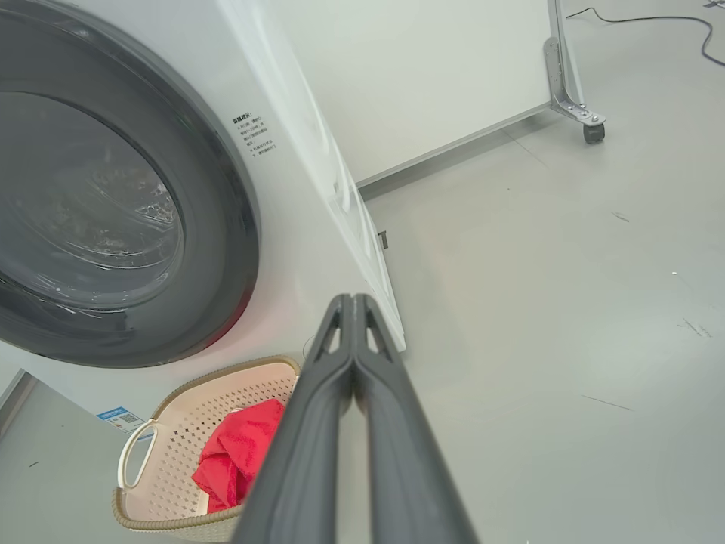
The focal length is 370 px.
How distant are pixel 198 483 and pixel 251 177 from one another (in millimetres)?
408

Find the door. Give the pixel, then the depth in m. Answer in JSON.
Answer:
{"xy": [218, 226], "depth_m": 0.382}

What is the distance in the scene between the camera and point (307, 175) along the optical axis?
15.79 inches

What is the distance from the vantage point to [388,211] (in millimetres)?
994

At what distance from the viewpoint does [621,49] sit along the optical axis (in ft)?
3.812

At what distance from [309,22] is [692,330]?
0.851 meters

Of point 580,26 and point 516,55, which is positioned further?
point 580,26

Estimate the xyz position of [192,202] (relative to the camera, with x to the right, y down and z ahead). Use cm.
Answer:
(-17.6, -7.3, 37.3)

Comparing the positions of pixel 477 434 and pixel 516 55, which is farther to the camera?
pixel 516 55

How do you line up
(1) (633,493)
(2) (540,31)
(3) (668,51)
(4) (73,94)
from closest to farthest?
(4) (73,94), (1) (633,493), (2) (540,31), (3) (668,51)

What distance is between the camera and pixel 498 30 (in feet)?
2.703

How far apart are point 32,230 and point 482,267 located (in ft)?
2.290

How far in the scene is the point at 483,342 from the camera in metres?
0.581

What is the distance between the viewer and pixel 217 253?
40.3 centimetres

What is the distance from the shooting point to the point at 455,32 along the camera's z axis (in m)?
0.817

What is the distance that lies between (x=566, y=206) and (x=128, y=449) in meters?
0.849

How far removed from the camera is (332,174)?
1.765ft

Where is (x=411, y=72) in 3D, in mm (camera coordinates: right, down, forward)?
(111, -461, 859)
